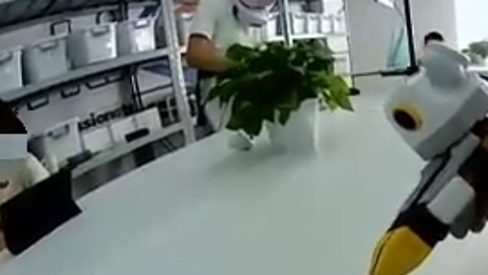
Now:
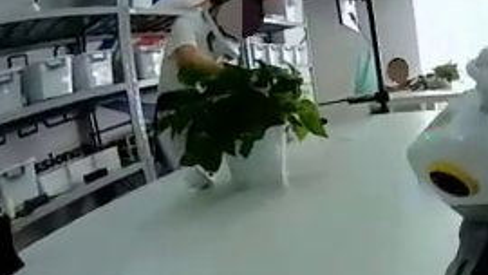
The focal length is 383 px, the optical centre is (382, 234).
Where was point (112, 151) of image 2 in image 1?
[153, 111]
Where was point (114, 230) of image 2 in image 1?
[165, 183]
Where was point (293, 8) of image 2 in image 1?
out of view
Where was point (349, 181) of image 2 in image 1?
[370, 150]
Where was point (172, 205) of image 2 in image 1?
[215, 164]
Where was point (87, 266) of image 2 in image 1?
[144, 212]
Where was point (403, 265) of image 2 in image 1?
hidden
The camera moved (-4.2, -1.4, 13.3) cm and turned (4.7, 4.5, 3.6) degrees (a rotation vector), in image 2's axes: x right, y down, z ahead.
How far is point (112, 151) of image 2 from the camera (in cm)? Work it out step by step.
Same point in image 1: (153, 111)
Lens distortion: too large to triangulate
Depth by eye ≈ 211.2 cm
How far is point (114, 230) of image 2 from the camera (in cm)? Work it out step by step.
Same point in image 1: (165, 183)
Lens distortion: too large to triangulate
Depth by eye ≈ 66.8 cm
